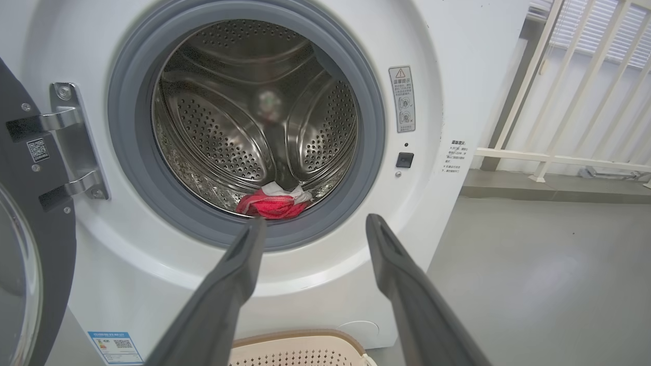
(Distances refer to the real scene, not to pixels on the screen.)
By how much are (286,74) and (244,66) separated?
0.313ft

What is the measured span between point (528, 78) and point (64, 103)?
5.570 feet

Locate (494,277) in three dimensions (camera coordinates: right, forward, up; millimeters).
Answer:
(541, 803, -304)

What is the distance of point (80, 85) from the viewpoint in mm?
244

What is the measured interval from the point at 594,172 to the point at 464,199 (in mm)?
1128

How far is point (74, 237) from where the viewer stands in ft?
0.89

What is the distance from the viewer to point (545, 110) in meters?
1.32

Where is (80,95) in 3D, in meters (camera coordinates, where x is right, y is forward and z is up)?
(-0.258, 0.248, 0.092)

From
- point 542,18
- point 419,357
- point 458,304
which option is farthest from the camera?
point 542,18

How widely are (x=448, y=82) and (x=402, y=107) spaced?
0.191 ft

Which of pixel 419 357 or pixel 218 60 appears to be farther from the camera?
pixel 218 60

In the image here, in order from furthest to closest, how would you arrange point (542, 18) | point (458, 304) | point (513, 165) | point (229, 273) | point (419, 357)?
point (513, 165) → point (542, 18) → point (458, 304) → point (229, 273) → point (419, 357)

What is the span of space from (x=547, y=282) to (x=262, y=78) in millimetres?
1065

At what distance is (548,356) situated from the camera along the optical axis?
577 millimetres

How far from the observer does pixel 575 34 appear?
1.12 m

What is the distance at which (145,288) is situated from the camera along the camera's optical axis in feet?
1.19

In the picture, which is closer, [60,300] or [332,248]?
[60,300]

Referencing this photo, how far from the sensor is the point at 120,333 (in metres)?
0.40

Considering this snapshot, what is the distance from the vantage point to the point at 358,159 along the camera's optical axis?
0.36 m

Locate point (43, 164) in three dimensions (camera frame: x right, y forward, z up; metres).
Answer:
(-0.272, 0.225, 0.017)

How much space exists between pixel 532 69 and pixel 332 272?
1483 millimetres

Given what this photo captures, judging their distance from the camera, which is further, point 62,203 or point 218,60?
point 218,60

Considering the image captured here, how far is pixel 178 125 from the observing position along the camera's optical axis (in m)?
0.60
